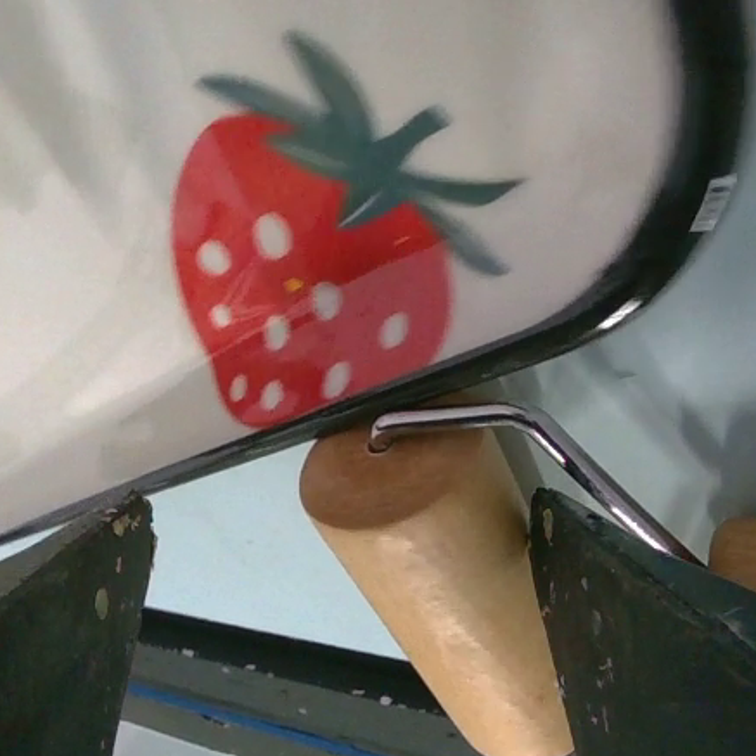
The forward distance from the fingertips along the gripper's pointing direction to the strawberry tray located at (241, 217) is 1.5 inches.
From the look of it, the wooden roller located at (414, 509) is 5.0 inches from the camera.
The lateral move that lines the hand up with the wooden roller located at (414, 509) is 0.5 inches to the right.
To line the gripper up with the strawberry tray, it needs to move 0.7 inches to the left.
